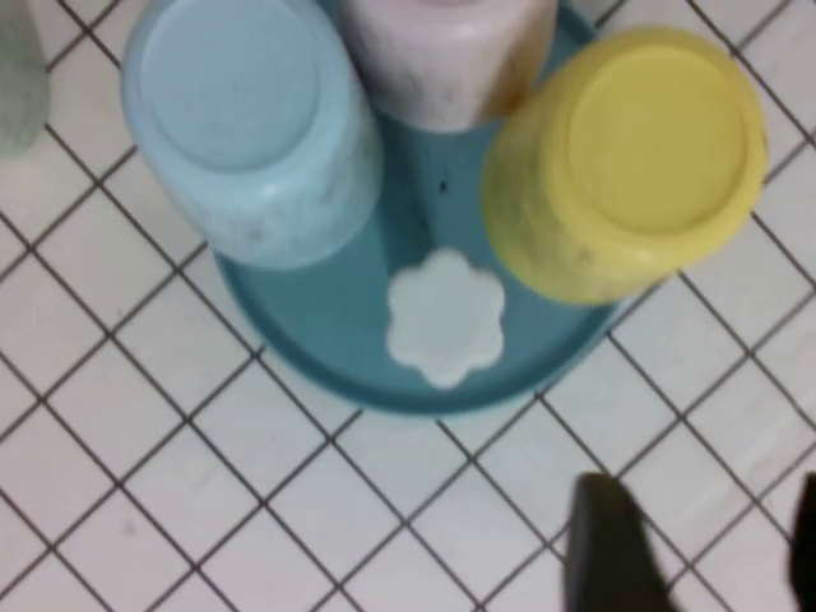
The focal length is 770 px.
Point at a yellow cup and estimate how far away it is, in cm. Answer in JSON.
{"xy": [625, 172], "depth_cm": 20.5}
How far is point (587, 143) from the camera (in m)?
0.206
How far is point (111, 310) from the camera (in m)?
0.342
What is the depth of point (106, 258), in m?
0.341
